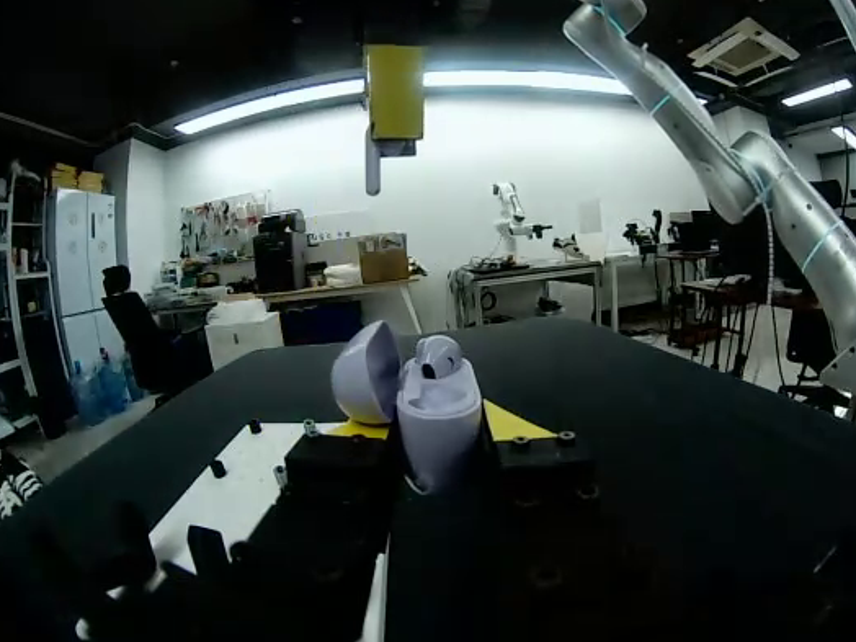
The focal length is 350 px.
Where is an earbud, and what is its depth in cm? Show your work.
Pixel: (438, 353)
Endpoints: (417, 356), (461, 356)
Size in the image = 461 - 417 = 44 px
Actual size ≈ 1.4 cm
Depth = focal length * actual size / size in the image = 350 * 1.4 / 44 = 11.1 cm
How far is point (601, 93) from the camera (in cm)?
315.2
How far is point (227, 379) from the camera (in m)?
0.451
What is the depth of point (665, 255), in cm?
233.0
